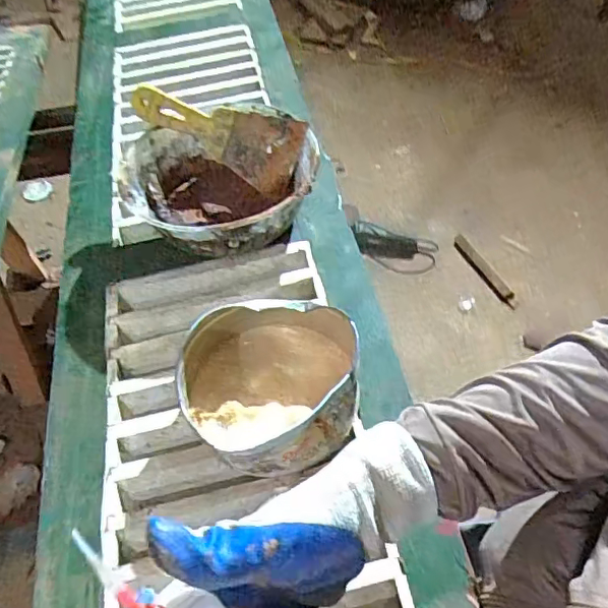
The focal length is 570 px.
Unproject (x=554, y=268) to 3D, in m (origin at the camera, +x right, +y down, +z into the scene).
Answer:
(0.795, -0.111, 1.804)

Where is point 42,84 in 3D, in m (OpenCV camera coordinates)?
(-0.538, -0.450, 1.169)

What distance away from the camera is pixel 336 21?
2.44m

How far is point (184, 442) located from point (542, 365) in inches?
12.21

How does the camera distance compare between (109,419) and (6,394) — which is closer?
(109,419)

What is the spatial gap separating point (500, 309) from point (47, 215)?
1421mm

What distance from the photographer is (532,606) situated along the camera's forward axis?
0.36 m

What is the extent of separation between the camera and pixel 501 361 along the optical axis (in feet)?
5.49

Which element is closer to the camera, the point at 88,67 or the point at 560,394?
the point at 560,394

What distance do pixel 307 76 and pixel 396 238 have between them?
3.857ft

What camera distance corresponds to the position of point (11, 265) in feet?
5.28

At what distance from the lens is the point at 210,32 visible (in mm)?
953

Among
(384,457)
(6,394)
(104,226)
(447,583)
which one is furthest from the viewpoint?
(6,394)

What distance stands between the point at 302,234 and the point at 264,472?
0.920 feet

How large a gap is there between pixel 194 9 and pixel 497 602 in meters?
1.03

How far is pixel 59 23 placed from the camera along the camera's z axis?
2.42 meters

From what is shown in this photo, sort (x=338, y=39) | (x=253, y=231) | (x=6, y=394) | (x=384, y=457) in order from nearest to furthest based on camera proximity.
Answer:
(x=384, y=457), (x=253, y=231), (x=6, y=394), (x=338, y=39)

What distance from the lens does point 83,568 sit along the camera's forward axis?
17.22 inches

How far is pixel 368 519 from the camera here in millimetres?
297

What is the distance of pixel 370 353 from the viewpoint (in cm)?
53.8

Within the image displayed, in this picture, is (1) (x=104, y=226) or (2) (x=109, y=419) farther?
(1) (x=104, y=226)

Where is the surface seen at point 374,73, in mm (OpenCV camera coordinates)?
(282, -918, 2267)

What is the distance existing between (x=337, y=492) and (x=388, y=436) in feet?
0.16
